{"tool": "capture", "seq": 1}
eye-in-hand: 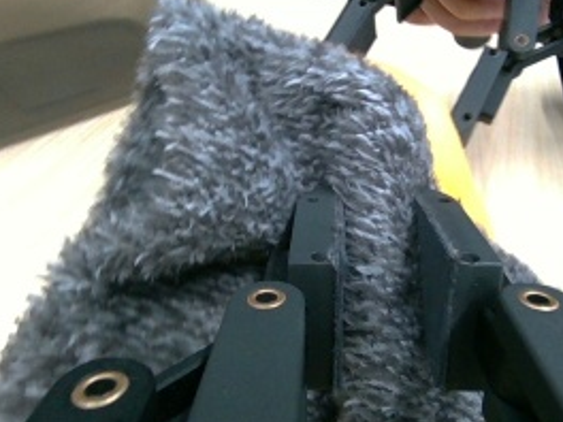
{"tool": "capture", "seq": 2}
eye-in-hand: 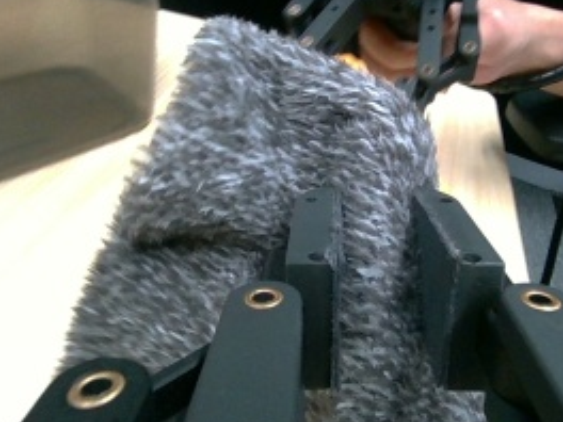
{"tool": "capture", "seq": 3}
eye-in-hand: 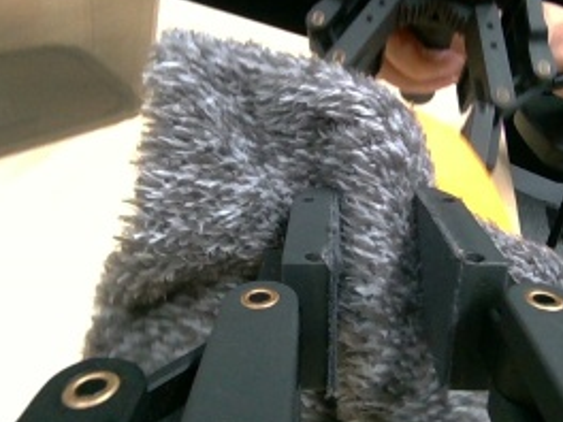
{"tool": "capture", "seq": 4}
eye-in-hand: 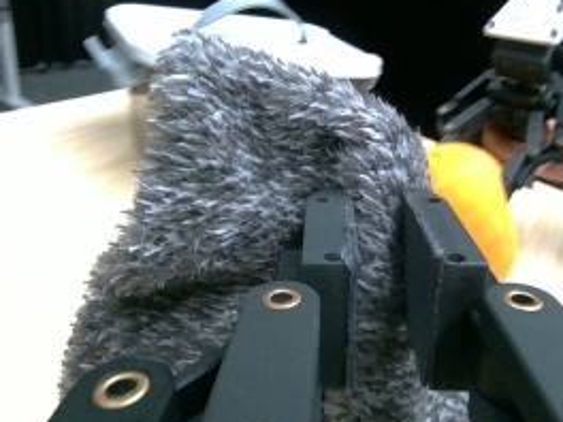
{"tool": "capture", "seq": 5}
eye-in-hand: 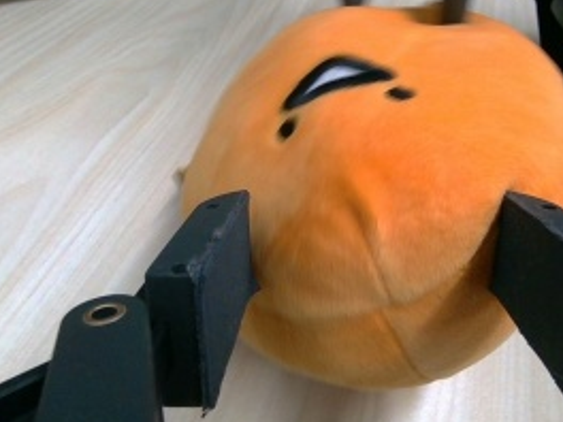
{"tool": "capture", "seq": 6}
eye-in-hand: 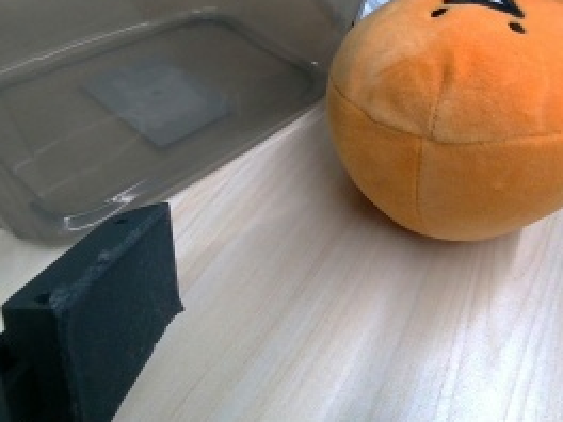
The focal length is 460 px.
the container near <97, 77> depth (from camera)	152 mm
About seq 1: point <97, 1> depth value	263 mm
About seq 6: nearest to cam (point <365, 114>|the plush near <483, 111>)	The plush near <483, 111>
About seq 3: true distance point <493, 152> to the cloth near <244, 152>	108 mm
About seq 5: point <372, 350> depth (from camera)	117 mm
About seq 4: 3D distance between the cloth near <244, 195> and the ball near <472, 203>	208 mm
